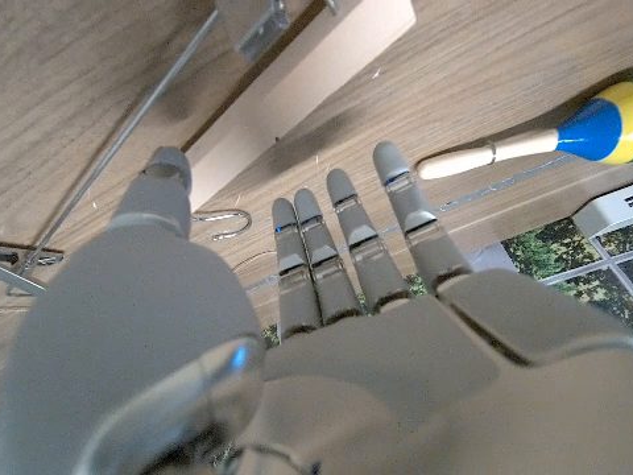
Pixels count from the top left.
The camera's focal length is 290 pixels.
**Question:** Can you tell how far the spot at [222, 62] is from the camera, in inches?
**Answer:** Around 5.5 in.

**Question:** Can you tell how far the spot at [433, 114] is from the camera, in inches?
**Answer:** Around 8.6 in.

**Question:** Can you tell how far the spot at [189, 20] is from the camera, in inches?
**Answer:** Around 4.7 in.

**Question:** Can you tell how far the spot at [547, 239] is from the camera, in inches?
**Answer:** Around 22.8 in.

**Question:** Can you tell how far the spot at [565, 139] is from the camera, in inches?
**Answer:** Around 9.8 in.

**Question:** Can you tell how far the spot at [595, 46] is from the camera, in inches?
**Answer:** Around 8.4 in.

